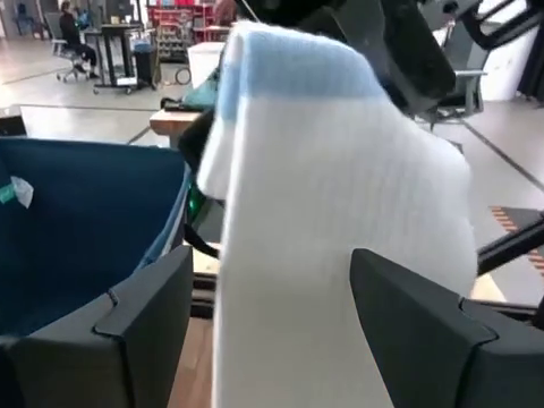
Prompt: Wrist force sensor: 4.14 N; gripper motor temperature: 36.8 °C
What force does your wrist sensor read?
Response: 4.14 N

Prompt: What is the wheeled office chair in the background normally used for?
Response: Sitting on

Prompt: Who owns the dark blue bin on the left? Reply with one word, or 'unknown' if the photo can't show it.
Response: Unknown

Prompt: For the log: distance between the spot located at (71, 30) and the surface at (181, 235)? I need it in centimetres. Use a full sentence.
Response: The Euclidean distance from the spot located at (71, 30) to the surface at (181, 235) measures 567.1 centimetres.

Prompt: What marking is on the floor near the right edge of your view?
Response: There are diagonal orange and dark stripes on the floor.

